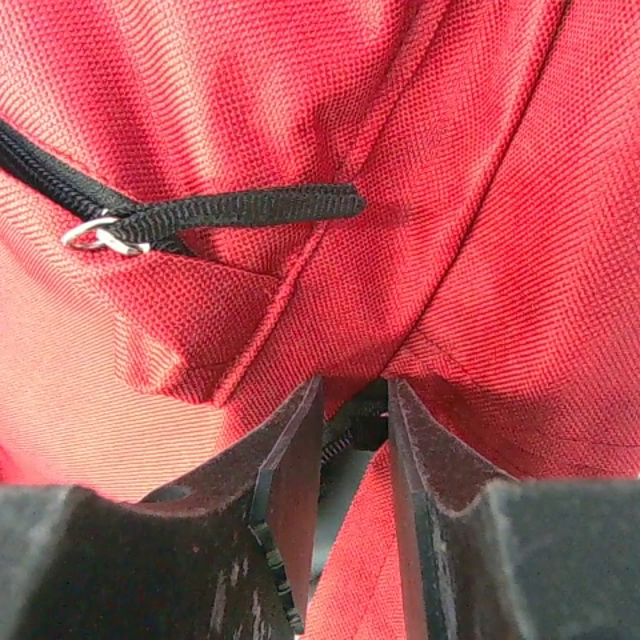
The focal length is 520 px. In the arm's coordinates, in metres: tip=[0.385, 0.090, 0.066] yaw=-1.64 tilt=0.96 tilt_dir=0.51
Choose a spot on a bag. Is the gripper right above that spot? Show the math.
Bag: at (504, 200)
Where the gripper would land: (354, 392)
Error right in the image ≈ 0.044 m
Error up in the image ≈ 0.050 m
Image right, in the arm's axes = (cos(yaw), sin(yaw)) = (cos(-1.64), sin(-1.64)) = (-0.069, -0.998)
Image up, in the arm's axes = (-sin(yaw), cos(yaw)) = (0.998, -0.069)
Move = error right × image right + error up × image up = 0.044 × (-0.069, -0.998) + 0.050 × (0.998, -0.069) = (0.047, -0.047) m
New position = tip + move = (0.385, 0.090) + (0.047, -0.047) = (0.432, 0.043) m
Distance to move = √(0.047² + (-0.047)²) = 0.066 m
Lined up (within 0.02 m)? 0.066 ≥ 0.02, so no
